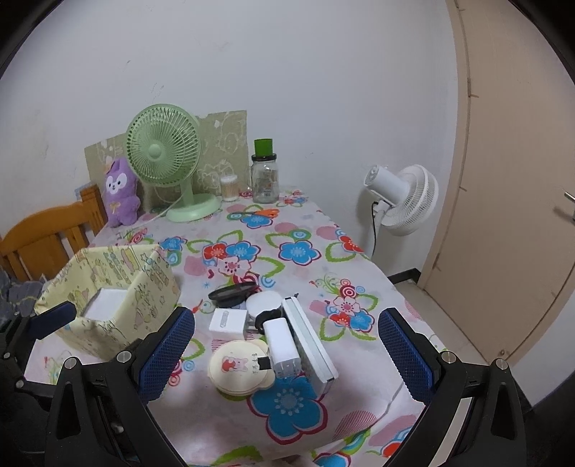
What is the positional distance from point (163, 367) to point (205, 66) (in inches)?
29.64

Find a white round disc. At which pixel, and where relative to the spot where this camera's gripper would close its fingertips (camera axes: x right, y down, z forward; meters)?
(264, 304), offset (-0.030, 0.043, 0.165)

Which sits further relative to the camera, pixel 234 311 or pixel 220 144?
pixel 220 144

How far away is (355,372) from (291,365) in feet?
0.268

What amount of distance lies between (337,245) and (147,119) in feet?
1.709

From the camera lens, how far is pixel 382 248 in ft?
3.610

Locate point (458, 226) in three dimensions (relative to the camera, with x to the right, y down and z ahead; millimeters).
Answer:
(938, -104, 930)

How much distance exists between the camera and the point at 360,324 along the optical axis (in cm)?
27.7

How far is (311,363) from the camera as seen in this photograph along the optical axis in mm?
195

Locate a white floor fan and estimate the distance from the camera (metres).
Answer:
(406, 199), 0.681 metres

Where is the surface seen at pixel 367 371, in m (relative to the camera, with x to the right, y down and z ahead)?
(0.096, 0.147, 0.216)

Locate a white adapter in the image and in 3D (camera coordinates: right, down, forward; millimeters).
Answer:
(282, 345), at (-3, 102, 212)

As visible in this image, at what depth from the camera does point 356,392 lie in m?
0.197

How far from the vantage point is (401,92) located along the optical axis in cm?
66.1

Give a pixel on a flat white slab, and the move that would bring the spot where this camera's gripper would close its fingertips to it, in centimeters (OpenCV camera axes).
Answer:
(311,341), offset (2.6, 6.4, 8.7)

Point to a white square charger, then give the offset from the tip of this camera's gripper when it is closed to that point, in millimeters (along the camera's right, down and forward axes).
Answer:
(228,322), offset (-72, 59, 131)

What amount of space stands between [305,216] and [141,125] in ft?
1.564

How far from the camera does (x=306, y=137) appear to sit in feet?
2.296

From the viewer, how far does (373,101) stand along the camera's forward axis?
669 millimetres

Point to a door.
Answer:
(514, 180)

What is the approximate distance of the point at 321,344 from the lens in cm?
21.3

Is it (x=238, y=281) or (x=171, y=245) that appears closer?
(x=238, y=281)

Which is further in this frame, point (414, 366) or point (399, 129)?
point (399, 129)
